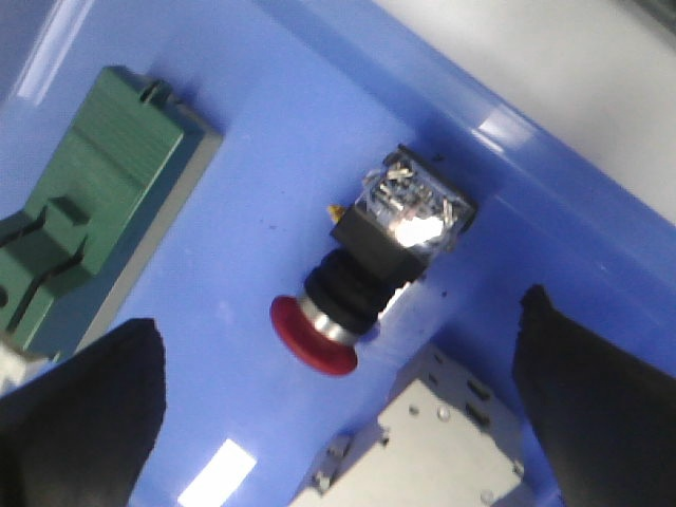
the depth at the spot at (200, 49), in cm? Answer in JSON.
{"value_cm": 21.8}
Which has the lower depth value, the spot at (494, 238) or the spot at (34, 37)? Answer in JSON.
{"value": "spot at (494, 238)"}
Less than 4.6 cm from the camera: is that where the spot at (162, 373) is? Answer in JSON.
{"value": false}
What depth does the camera see the spot at (193, 78) at, in cm? Answer in JSON.
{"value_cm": 22.0}
Measure the straight-line distance from the spot at (162, 373) to the spot at (180, 435). Give it in cm. Answer in JSON.
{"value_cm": 16.0}
what depth is the spot at (641, 80) at
Give it in cm. Answer in JSON.
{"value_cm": 17.5}
Please tell me the depth of the spot at (180, 435) as seen from the camera. Give it in cm. Answer in JSON.
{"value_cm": 24.1}
